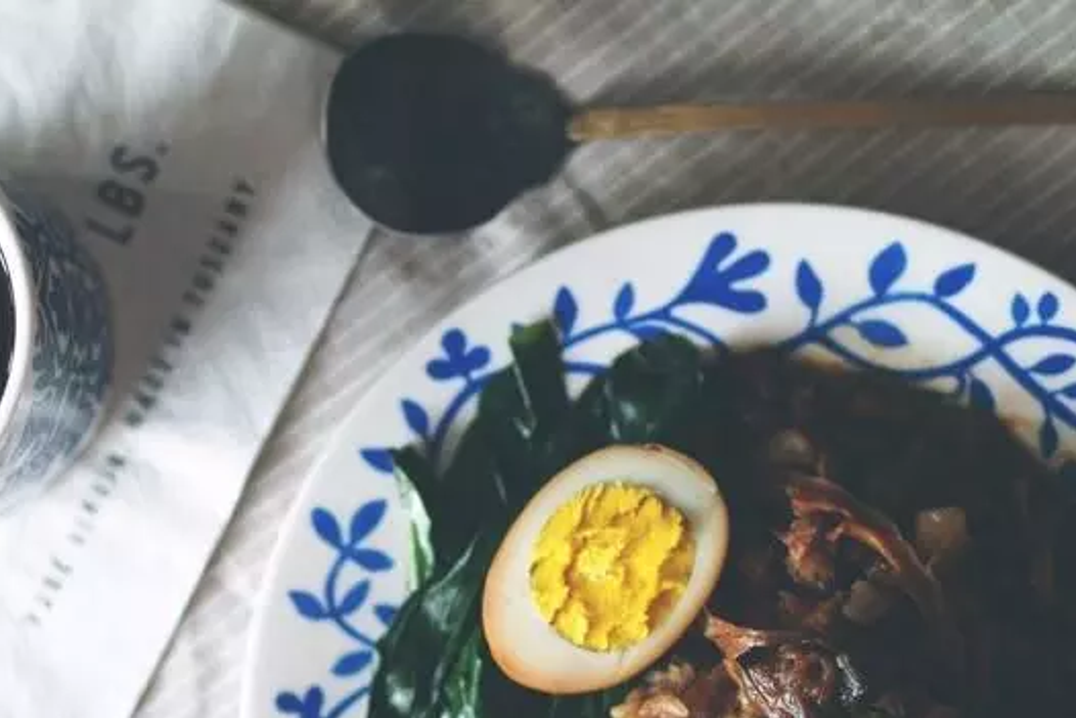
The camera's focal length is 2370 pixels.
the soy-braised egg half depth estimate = 46.0 centimeters.
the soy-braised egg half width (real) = 3.9 centimeters.
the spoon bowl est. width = 4.0 centimeters.
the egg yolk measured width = 3.3 centimeters.
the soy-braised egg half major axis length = 5.5 centimeters.
